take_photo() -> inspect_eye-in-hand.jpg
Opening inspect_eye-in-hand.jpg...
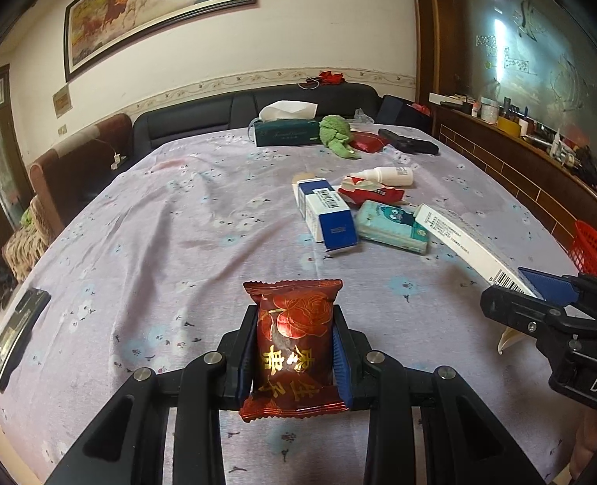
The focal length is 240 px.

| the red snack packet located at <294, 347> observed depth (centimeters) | 8.8 |
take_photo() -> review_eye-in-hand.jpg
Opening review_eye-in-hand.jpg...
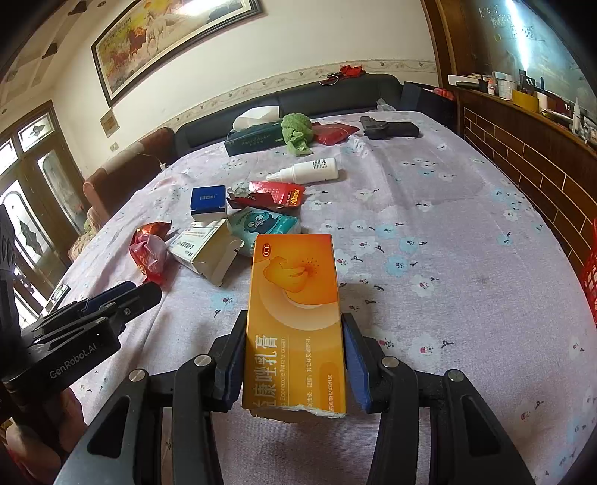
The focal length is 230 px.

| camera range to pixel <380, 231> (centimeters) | 19.9 |
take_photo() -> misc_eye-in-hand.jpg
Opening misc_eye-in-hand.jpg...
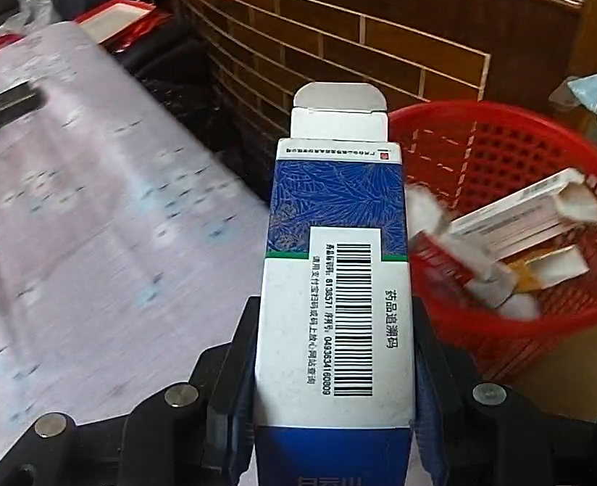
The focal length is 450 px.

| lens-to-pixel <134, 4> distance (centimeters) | 106.7 |
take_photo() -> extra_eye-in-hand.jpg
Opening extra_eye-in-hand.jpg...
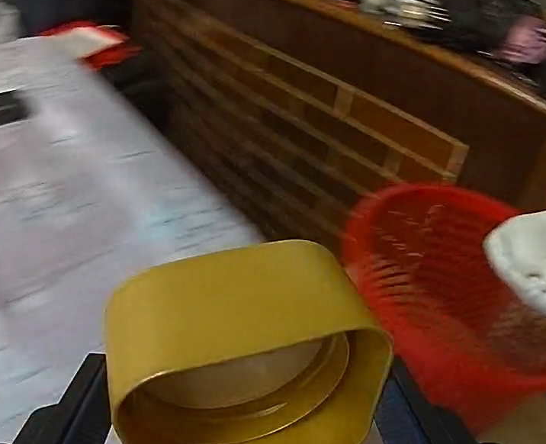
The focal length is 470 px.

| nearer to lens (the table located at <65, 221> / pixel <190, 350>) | pixel <190, 350> |
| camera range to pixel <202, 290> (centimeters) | 9.9 |
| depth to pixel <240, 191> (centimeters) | 102.2 |
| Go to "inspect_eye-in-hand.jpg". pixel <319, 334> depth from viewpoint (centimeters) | 9.3 |
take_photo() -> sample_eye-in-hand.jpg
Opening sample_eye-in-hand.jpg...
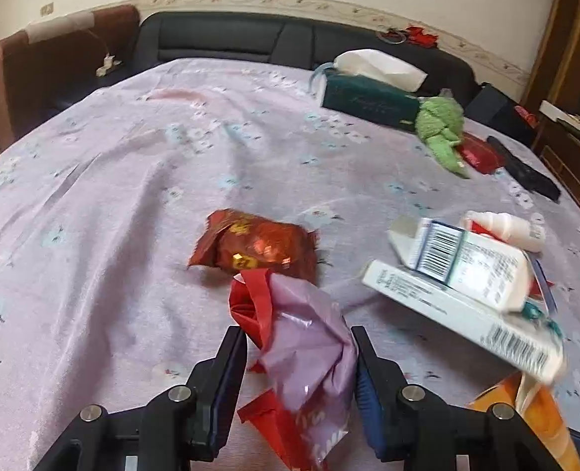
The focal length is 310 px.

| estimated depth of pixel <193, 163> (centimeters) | 26.0 |
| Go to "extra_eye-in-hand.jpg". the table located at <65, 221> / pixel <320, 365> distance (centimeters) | 28.5 |
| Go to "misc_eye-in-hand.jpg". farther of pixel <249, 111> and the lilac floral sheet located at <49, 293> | pixel <249, 111> |
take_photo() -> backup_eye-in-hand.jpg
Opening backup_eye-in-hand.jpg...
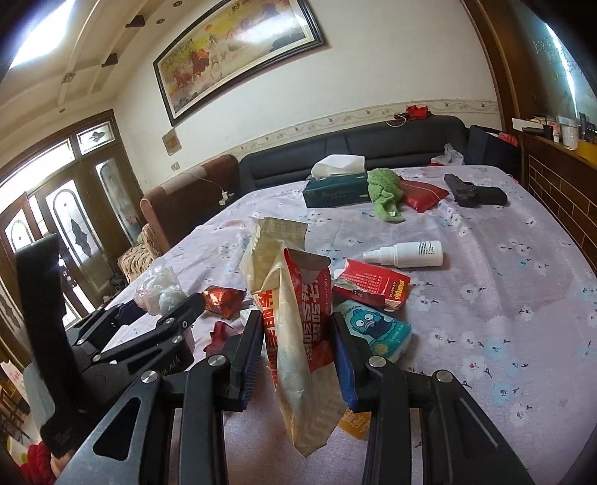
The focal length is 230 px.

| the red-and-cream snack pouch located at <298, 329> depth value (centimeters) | 9.7 |
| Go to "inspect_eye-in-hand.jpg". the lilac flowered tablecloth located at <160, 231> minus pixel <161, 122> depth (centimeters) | -109.4 |
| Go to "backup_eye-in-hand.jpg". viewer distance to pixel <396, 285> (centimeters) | 22.1 |
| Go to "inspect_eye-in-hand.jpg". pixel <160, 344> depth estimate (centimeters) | 15.1 |
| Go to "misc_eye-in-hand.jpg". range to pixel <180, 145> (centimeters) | 35.8 |
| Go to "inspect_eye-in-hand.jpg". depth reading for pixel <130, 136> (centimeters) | 141.2 |
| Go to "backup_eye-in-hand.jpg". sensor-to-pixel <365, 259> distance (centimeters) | 27.0 |
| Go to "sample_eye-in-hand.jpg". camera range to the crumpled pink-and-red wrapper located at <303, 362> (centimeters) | 9.6 |
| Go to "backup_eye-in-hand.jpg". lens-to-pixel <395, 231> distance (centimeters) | 32.2 |
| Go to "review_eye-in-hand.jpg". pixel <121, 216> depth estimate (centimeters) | 47.7 |
